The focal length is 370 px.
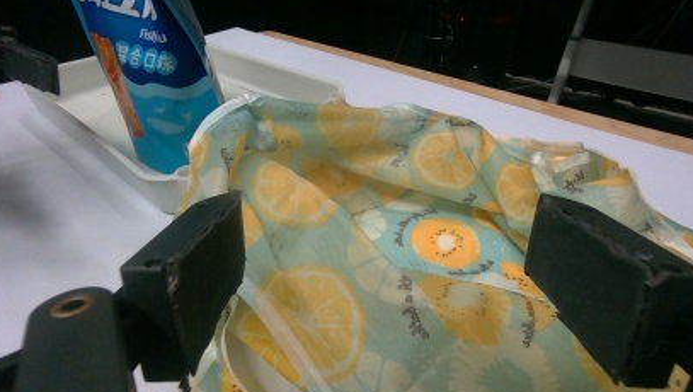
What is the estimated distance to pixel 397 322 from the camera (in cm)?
14.5

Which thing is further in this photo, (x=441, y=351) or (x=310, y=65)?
(x=310, y=65)

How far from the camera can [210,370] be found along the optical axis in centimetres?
17.3

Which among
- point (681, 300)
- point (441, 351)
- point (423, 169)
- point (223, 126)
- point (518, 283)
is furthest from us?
point (423, 169)

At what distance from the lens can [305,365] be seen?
0.135 metres

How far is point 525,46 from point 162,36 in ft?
6.146

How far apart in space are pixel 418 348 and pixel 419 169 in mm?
145

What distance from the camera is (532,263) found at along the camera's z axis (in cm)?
9.3

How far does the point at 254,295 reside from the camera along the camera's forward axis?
0.448 feet

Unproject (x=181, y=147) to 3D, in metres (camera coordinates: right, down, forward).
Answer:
(-0.129, -0.038, 0.289)

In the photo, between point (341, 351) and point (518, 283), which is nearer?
point (341, 351)

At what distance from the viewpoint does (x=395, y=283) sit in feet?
0.485

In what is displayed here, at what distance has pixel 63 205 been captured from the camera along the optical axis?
29.1 centimetres

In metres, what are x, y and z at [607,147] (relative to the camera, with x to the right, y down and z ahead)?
(0.249, -0.046, 0.350)

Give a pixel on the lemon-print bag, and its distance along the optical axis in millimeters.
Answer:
(372, 249), 156 millimeters

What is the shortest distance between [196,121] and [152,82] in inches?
1.50

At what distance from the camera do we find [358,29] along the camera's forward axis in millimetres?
1620

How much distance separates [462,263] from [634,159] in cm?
22.4
